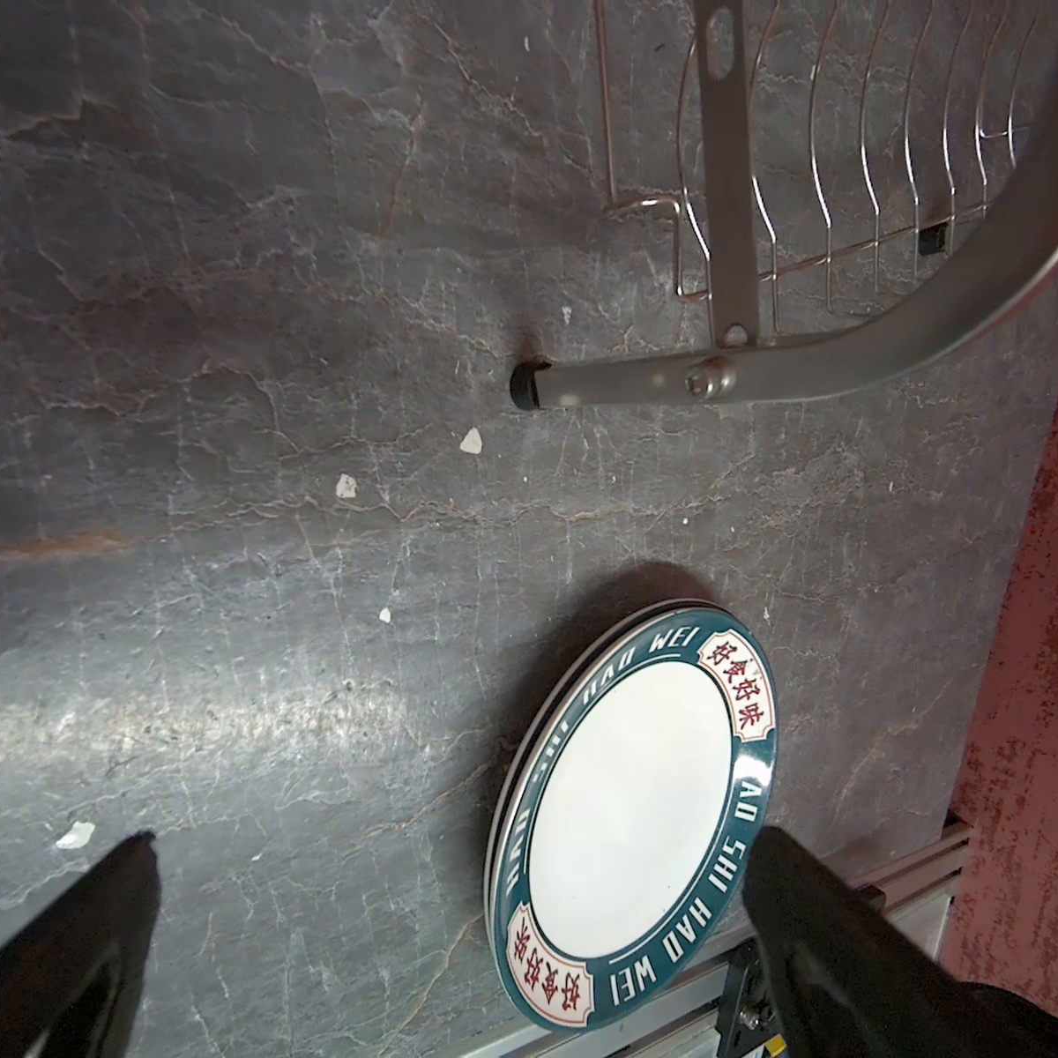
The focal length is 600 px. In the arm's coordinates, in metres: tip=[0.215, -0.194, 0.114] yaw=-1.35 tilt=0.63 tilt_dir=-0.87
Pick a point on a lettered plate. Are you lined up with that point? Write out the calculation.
Lettered plate: pixel (629, 815)
Going straight down, the gripper lands at: (268, 644)
Error right in the picture ≈ 0.161 m
Error up in the picture ≈ -0.114 m
Picture right, in the arm's axes = (cos(yaw), sin(yaw)) = (cos(-1.35), sin(-1.35)) = (0.219, -0.976)
Picture up, in the arm's axes = (-sin(yaw), cos(yaw)) = (0.976, 0.219)
Move = error right * picture right + error up * picture up = 0.161 * (0.219, -0.976) + (-0.114) * (0.976, 0.219) = (-0.076, -0.182) m
Goal = tip + move = (0.215, -0.194) + (-0.076, -0.182) = (0.139, -0.376) m
Distance to move = sqrt((-0.076)^2 + (-0.182)^2) = 0.197 m
Lined up (within 0.02 m)? 0.197 >= 0.02, so no
